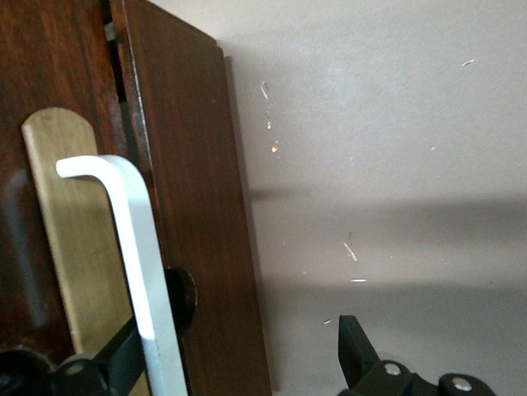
**How far is the handle bar at pixel 132,247 laterally from where the fingertips are?**
From here, 41 millimeters to the left.

**The handle bar at pixel 132,247 is how far from the camera?**
Roughly 121 millimeters.

**wrist camera: gripper needs up or down to point at the handle bar at pixel 132,247?**
Go up.

